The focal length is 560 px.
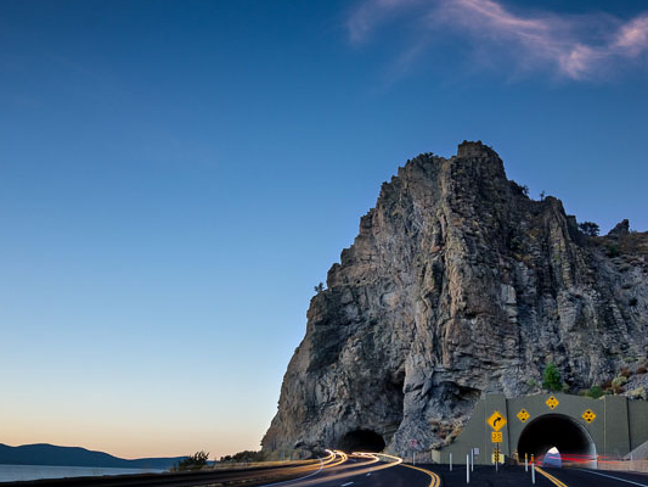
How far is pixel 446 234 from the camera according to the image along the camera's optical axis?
6929 cm

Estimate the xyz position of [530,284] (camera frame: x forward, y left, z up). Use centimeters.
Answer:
(6513, -2519, -495)

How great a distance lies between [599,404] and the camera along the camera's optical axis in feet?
146

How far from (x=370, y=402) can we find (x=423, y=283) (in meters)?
19.2

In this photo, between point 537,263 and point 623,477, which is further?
point 537,263

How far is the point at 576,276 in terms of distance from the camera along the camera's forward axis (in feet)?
213

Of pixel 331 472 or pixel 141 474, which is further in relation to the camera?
pixel 331 472

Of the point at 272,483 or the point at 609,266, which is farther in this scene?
the point at 609,266

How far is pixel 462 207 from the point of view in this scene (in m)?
70.3

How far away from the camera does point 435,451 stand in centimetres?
4968

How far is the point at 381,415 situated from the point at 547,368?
92.8 ft

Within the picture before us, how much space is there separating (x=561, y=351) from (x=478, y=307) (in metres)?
10.4

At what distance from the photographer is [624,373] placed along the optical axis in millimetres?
54341

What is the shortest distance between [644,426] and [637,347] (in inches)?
651

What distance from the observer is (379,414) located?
76.2 metres

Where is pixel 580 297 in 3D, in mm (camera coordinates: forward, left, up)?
(62515, -30335, -6368)

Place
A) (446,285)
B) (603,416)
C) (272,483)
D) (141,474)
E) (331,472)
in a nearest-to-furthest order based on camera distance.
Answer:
(141,474) → (272,483) → (331,472) → (603,416) → (446,285)

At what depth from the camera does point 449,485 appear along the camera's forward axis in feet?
59.1

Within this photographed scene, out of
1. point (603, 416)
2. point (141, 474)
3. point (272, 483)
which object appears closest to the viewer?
point (141, 474)

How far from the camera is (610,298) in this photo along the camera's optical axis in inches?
2492

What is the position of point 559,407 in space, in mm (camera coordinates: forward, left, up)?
(45462, -20442, -14170)

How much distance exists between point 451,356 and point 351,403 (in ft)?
64.1

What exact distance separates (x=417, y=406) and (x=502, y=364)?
11.2 metres
